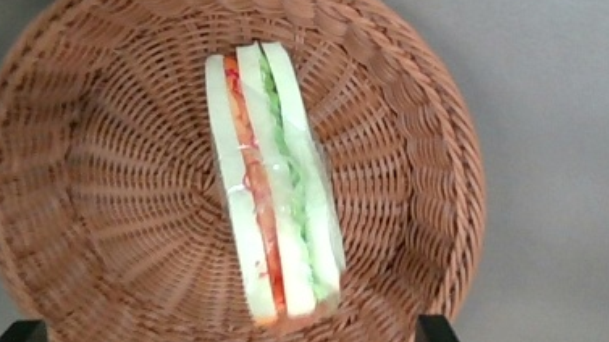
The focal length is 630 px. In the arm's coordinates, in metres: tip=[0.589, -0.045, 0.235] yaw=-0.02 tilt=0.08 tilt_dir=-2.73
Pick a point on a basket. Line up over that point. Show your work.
Basket: at (102, 189)
Going straight down, the gripper lands at: (316, 153)
Offset right in the picture ~ -0.141 m
Offset up in the picture ~ -0.041 m
Picture right, in the arm's axes = (cos(yaw), sin(yaw)) = (cos(-0.02), sin(-0.02)) = (1.000, -0.020)
Picture up, in the arm's axes = (-sin(yaw), cos(yaw)) = (0.020, 1.000)
Move = offset right * picture right + offset up * picture up = -0.141 * (1.000, -0.020) + (-0.041) * (0.020, 1.000) = (-0.142, -0.038) m
New position = tip + move = (0.589, -0.045) + (-0.142, -0.038) = (0.447, -0.083) m
Length of the move = sqrt((-0.142)**2 + (-0.038)**2) = 0.147 m
Lined up before the move (within 0.02 m)? 0.147 >= 0.02, so no
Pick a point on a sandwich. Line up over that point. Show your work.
Sandwich: at (272, 205)
Going straight down, the gripper lands at: (316, 153)
Offset right in the picture ~ -0.019 m
Offset up in the picture ~ -0.018 m
Picture right, in the arm's axes = (cos(yaw), sin(yaw)) = (cos(-0.02), sin(-0.02)) = (1.000, -0.020)
Picture up, in the arm's axes = (-sin(yaw), cos(yaw)) = (0.020, 1.000)
Move = offset right * picture right + offset up * picture up = -0.019 * (1.000, -0.020) + (-0.018) * (0.020, 1.000) = (-0.019, -0.018) m
New position = tip + move = (0.589, -0.045) + (-0.019, -0.018) = (0.570, -0.063) m
Length of the move = sqrt((-0.019)**2 + (-0.018)**2) = 0.026 m
Lined up before the move (within 0.02 m)? 0.026 >= 0.02, so no
